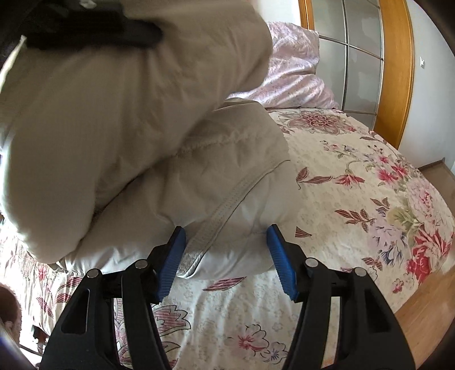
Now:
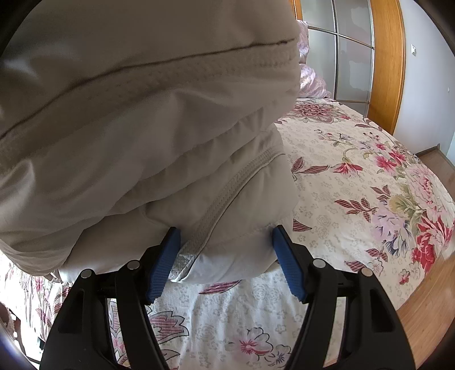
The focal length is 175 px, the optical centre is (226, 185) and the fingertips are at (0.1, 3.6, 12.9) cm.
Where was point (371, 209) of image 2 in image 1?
[369, 219]
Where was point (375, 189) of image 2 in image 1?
[374, 201]
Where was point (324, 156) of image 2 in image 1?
[328, 167]
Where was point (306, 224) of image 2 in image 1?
[306, 230]
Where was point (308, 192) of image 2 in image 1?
[311, 201]
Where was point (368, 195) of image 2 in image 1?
[367, 206]
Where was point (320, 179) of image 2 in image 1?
[322, 189]
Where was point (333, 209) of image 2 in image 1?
[333, 218]
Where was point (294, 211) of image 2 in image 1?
[296, 219]
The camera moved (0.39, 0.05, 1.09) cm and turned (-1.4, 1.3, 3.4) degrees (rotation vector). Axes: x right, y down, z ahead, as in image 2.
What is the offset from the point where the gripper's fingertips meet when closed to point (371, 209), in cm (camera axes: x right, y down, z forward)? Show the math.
In image 1: (369, 219)
Lens distortion: too large to triangulate
Estimated depth ≈ 14.3 cm
Right of the camera ≈ 16.0 cm
Down from the camera ≈ 2.6 cm
From the fingertips = (right, down, depth) - fingertips = (16.0, 2.6, 14.3) - (0.1, 3.6, 12.9) = (15.9, -1.0, 1.4) cm
Between the fingers? no
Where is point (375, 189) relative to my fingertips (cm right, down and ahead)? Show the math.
In image 1: (374, 201)
Lens distortion: too large to triangulate
Estimated depth ≈ 16.1 cm
Right of the camera ≈ 18.6 cm
Down from the camera ≈ 0.5 cm
From the fingertips = (right, down, depth) - fingertips = (18.6, 0.5, 16.1) - (0.1, 3.6, 12.9) = (18.5, -3.1, 3.2) cm
Between the fingers? no
